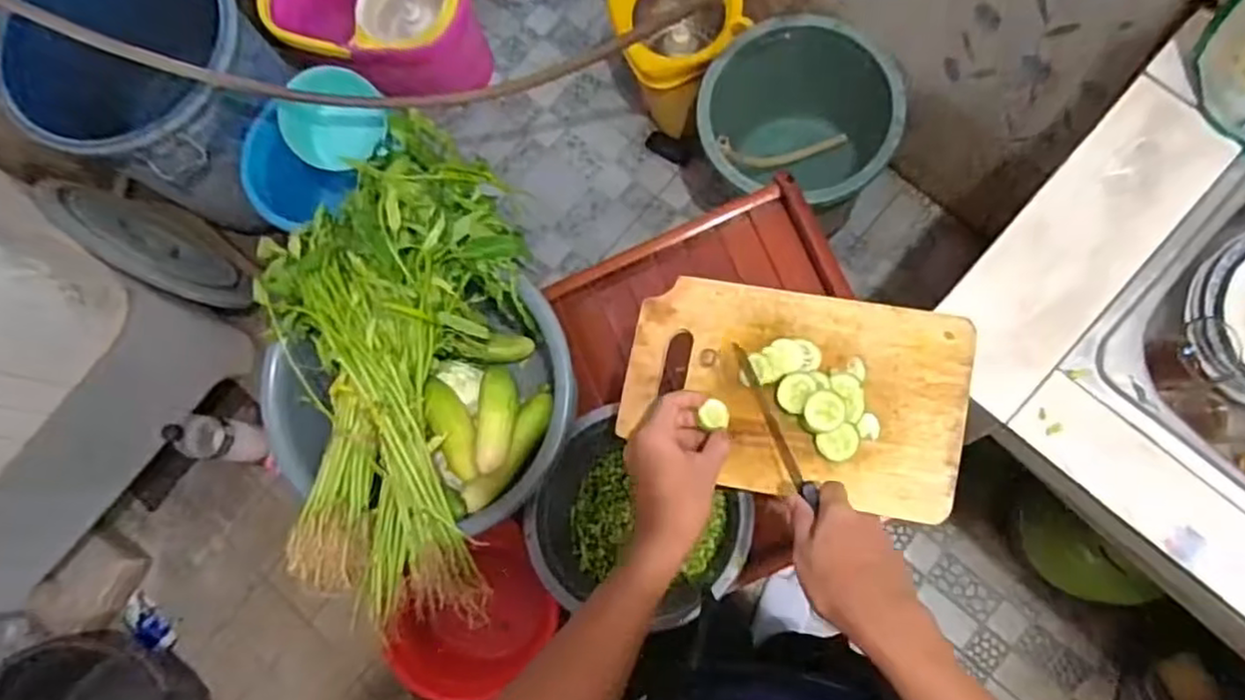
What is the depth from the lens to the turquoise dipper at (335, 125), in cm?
130.6
